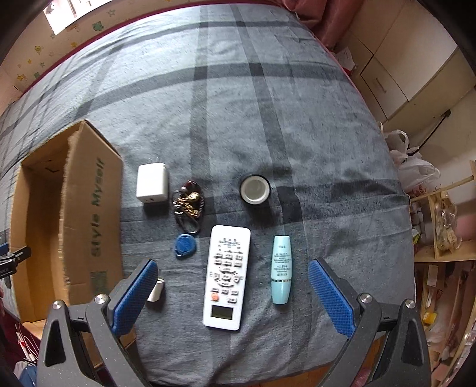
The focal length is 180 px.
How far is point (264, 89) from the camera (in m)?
0.292
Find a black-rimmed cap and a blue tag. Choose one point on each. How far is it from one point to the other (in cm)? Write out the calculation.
Black-rimmed cap: at (254, 188), depth ~ 21.6 cm
Blue tag: at (184, 245), depth ~ 23.1 cm
Gap in the image plane ~ 11.4 cm
Depth gap = 23.1 - 21.6 = 1.5 cm
Distance = sqrt(gap in the image plane**2 + depth gap**2) = sqrt(11.4**2 + 1.5**2) = 11.5 cm
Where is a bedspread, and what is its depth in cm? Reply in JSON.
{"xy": [238, 89], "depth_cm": 28.9}
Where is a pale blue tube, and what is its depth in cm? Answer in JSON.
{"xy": [281, 269], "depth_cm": 20.9}
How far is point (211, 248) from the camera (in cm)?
22.0
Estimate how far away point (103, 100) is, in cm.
29.2
